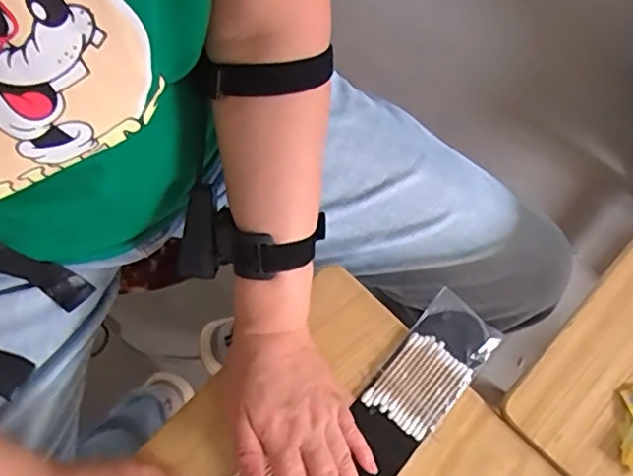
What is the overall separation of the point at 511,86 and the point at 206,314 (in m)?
0.793

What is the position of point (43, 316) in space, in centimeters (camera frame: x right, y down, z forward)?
(-22.5, 6.4, 49.8)

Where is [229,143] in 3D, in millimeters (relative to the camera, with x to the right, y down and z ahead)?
(-60, -66, 420)

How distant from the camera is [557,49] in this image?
132.1cm

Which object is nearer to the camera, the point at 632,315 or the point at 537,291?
the point at 632,315

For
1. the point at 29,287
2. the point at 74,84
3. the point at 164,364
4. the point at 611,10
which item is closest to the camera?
the point at 74,84

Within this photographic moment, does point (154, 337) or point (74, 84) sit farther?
point (154, 337)

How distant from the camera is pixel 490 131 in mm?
1232

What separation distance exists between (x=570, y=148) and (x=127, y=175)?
3.339 ft

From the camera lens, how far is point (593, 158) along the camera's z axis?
46.68 inches

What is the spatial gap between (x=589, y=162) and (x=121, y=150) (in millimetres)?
1021

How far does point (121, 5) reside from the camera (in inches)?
10.98

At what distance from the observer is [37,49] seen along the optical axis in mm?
272

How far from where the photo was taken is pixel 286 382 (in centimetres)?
44.8

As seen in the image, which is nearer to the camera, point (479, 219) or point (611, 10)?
point (479, 219)

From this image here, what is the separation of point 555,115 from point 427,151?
2.609 feet

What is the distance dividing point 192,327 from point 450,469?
0.600 m

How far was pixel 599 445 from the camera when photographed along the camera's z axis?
48.6cm

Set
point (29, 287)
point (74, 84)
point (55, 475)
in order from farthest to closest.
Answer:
point (29, 287)
point (55, 475)
point (74, 84)

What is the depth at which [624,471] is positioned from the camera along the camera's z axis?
1.552 ft

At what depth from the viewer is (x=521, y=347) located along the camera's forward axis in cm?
107.0

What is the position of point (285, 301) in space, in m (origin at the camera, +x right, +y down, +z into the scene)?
(-0.022, 0.046, 0.440)

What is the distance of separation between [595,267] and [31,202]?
0.970m
